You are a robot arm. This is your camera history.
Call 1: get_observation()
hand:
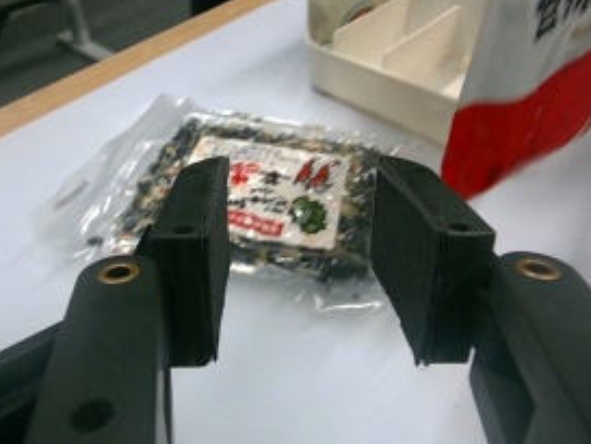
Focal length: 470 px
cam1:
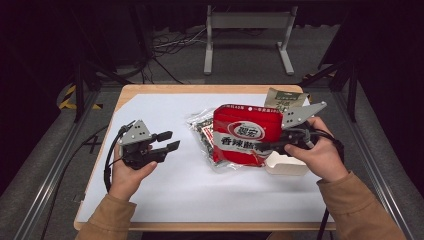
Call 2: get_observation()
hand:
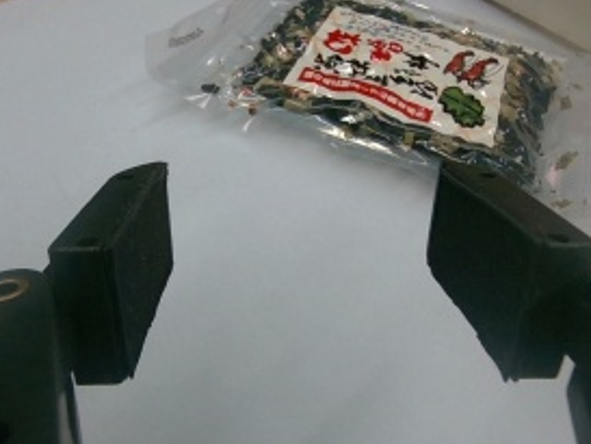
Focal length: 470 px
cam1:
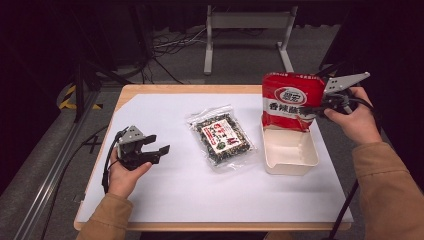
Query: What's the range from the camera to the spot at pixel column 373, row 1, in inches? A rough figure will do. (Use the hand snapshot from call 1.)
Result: Approx. 18 inches.
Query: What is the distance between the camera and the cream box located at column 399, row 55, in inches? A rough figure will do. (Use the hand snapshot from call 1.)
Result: Approx. 16 inches.
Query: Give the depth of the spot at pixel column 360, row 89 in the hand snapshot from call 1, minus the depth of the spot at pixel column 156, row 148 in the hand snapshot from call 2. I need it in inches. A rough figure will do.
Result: 7 inches.
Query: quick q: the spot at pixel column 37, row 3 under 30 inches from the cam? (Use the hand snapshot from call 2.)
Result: Yes.
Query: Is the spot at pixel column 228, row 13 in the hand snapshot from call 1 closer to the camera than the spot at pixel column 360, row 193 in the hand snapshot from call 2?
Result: No.
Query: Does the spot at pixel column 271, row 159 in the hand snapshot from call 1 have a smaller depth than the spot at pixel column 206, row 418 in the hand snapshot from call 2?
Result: No.
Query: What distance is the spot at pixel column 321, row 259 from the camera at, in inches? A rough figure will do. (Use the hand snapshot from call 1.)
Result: Approx. 12 inches.
